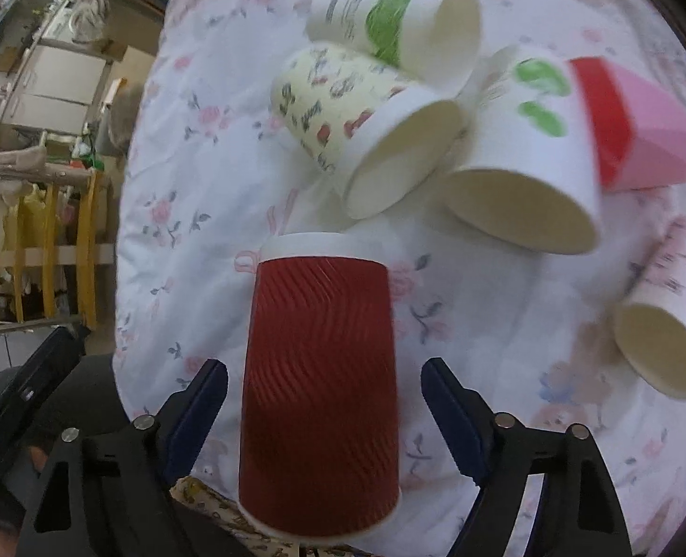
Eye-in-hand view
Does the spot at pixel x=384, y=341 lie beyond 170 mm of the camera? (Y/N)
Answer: N
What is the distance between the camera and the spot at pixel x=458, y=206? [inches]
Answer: 4.8 in
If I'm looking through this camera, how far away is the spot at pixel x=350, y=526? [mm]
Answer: 79 mm
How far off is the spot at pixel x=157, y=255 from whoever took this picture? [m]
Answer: 0.208 m
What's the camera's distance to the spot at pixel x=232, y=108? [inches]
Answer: 7.2 in
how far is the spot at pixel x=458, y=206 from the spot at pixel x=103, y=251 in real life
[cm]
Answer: 154.1 cm
